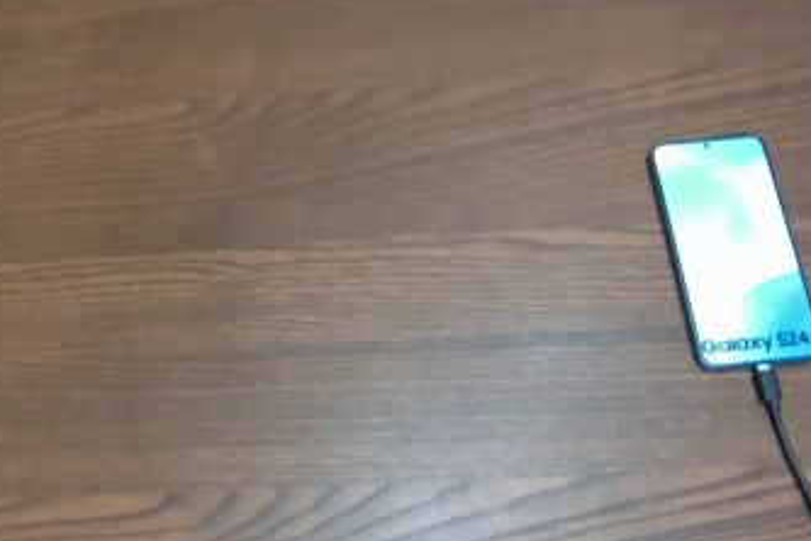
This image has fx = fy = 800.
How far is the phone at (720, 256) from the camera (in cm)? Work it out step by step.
Actual size ≈ 7.7 cm
Endpoints: (675, 267), (791, 239)
Size in the image = √((791 − 675)² + (267 − 239)²) = 119 px
Distance = focal length × actual size / size in the image = 800 × 7.7 / 119 = 51.8 cm
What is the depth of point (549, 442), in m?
0.481
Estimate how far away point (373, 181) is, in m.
0.545
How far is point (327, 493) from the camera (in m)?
0.481
